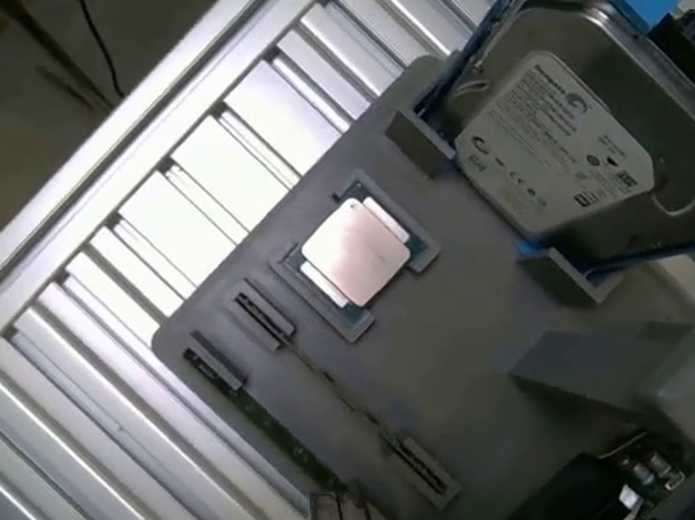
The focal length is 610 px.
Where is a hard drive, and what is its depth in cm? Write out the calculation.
Position in the image: (569, 118)
Edge pixels: (486, 36), (694, 244)
Apparent size = √((694 − 486)² + (244 − 36)²) = 294 px
Actual size ≈ 10.0 cm
Depth = focal length × actual size ÷ apparent size = 610 × 10.0 ÷ 294 = 20.7 cm
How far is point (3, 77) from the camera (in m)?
1.126
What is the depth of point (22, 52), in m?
1.122
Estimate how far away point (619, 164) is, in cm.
19.9
